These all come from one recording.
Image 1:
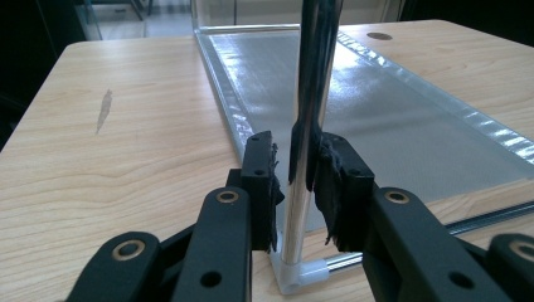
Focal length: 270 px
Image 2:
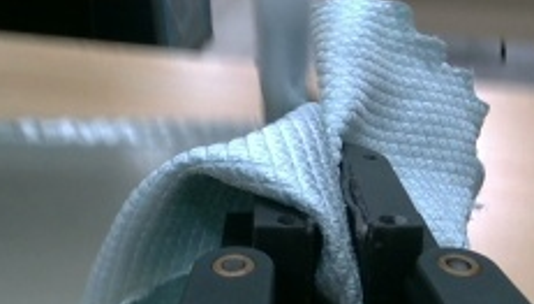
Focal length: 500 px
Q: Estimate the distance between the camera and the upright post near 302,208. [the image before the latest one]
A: Roughly 9.7 cm from the viewpoint.
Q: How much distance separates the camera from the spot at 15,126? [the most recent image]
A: Its depth is about 43.7 cm.
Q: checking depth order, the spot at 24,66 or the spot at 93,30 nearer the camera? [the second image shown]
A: The nearer one is the spot at 24,66.
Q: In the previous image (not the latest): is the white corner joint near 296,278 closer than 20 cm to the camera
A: yep
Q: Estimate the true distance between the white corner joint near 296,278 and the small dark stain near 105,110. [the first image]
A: About 26.1 cm.
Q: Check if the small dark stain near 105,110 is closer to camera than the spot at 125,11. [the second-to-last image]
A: yep
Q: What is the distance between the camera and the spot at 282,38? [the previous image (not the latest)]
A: The depth is 50.0 cm.
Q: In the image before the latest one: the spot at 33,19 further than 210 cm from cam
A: nope
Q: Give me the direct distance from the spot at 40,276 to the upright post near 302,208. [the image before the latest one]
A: approx 15.4 cm
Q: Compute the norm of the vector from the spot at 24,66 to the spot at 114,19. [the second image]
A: The distance is about 110.3 cm.
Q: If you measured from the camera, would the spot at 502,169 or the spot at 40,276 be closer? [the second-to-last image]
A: The closer one is the spot at 40,276.
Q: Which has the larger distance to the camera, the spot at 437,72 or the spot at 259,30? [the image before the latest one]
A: Farther: the spot at 259,30
